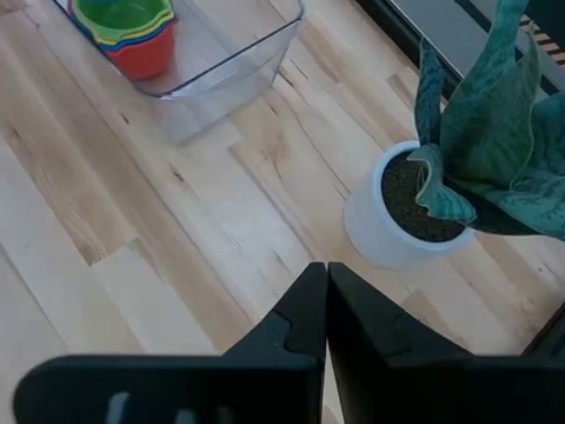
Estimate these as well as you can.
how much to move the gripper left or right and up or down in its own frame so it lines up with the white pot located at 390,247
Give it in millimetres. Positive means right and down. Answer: 69, 80
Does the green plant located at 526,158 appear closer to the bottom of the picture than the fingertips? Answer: no
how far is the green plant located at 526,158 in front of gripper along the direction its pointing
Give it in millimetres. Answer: 90
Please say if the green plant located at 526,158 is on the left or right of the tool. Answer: right
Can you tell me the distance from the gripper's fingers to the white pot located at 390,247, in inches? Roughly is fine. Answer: 9
